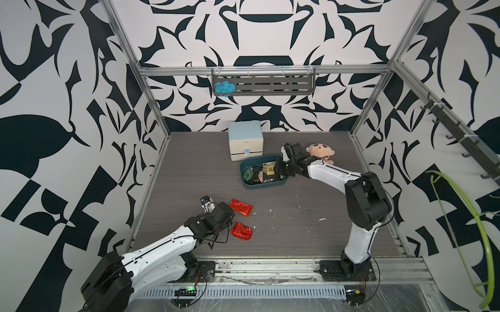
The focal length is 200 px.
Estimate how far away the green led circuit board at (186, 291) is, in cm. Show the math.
Edge pixels: (174, 291), (197, 291)
Physical size ≈ 8.3 cm
Size in pixels = 197 − 174 = 23 px
Depth = focal length × physical size ÷ size in pixels = 200 × 8.3 ÷ 23 = 72.2 cm
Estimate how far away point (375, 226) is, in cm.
53.8
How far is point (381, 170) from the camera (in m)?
1.02
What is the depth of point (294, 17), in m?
0.78
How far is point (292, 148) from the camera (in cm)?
77.0
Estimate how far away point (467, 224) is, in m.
0.62
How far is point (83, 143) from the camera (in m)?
0.65
